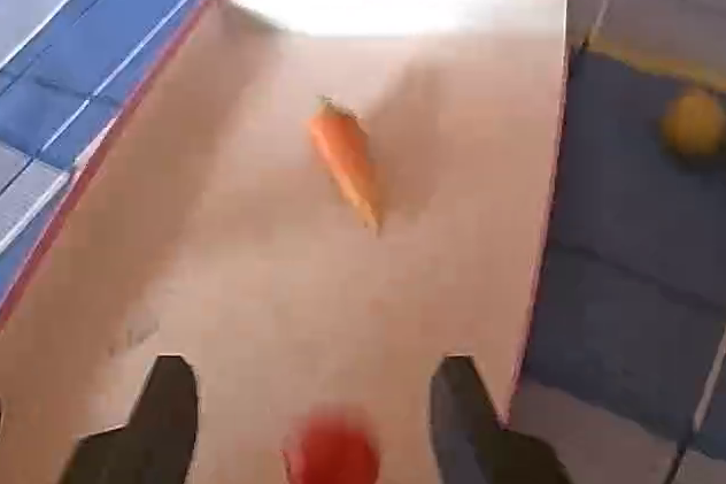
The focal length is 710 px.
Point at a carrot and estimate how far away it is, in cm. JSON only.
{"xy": [348, 160], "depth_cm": 26.9}
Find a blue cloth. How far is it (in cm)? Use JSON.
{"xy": [673, 304], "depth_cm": 21.0}
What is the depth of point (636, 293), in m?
0.22
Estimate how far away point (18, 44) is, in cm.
48.5
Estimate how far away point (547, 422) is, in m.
0.20
